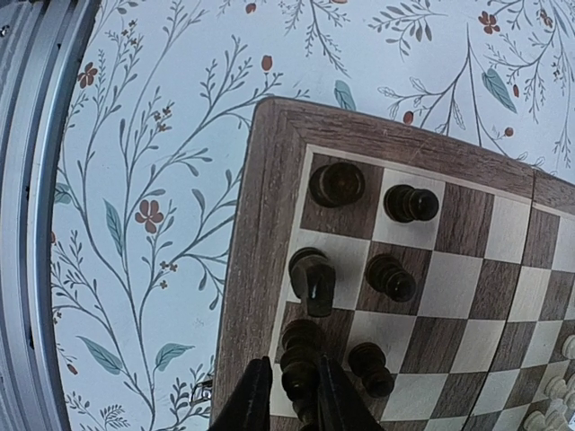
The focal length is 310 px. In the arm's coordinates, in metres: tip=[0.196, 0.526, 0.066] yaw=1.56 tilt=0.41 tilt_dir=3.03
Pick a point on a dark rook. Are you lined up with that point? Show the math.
Dark rook: pixel (338, 185)
Going straight down, the gripper lands at: (293, 370)
Offset right in the picture: about 0.014 m
Offset up in the picture: about 0.061 m
Picture right, in the arm's axes = (cos(yaw), sin(yaw)) = (cos(1.56), sin(1.56)) = (0.011, 1.000)
Picture up, in the arm's axes = (-sin(yaw), cos(yaw)) = (-1.000, 0.011)
Move = offset right * picture right + offset up * picture up = 0.014 * (0.011, 1.000) + 0.061 * (-1.000, 0.011) = (-0.061, 0.015) m
New position = tip + move = (0.196, 0.526) + (-0.061, 0.015) = (0.135, 0.541) m
Length of the move = sqrt((-0.061)^2 + 0.015^2) = 0.063 m
Lined up (within 0.02 m)? 0.063 >= 0.02, so no
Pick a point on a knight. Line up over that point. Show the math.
Knight: pixel (313, 273)
Going straight down, the gripper lands at: (293, 370)
Offset right in the picture: about 0.006 m
Offset up in the picture: about 0.035 m
Picture right, in the arm's axes = (cos(yaw), sin(yaw)) = (cos(1.56), sin(1.56)) = (0.011, 1.000)
Picture up, in the arm's axes = (-sin(yaw), cos(yaw)) = (-1.000, 0.011)
Move = offset right * picture right + offset up * picture up = 0.006 * (0.011, 1.000) + 0.035 * (-1.000, 0.011) = (-0.035, 0.006) m
New position = tip + move = (0.196, 0.526) + (-0.035, 0.006) = (0.161, 0.532) m
Length of the move = sqrt((-0.035)^2 + 0.006^2) = 0.036 m
Lined up to begin with (within 0.02 m)? 0.036 >= 0.02, so no
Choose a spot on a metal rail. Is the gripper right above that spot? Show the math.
Metal rail: pixel (36, 135)
Going straight down, the gripper lands at: (293, 370)
Offset right in the picture: about -0.151 m
Offset up in the picture: about 0.102 m
Picture right, in the arm's axes = (cos(yaw), sin(yaw)) = (cos(1.56), sin(1.56)) = (0.011, 1.000)
Picture up, in the arm's axes = (-sin(yaw), cos(yaw)) = (-1.000, 0.011)
Move = offset right * picture right + offset up * picture up = -0.151 * (0.011, 1.000) + 0.102 * (-1.000, 0.011) = (-0.104, -0.150) m
New position = tip + move = (0.196, 0.526) + (-0.104, -0.150) = (0.092, 0.376) m
Length of the move = sqrt((-0.104)^2 + (-0.150)^2) = 0.183 m
Lined up (within 0.02 m)? 0.183 >= 0.02, so no
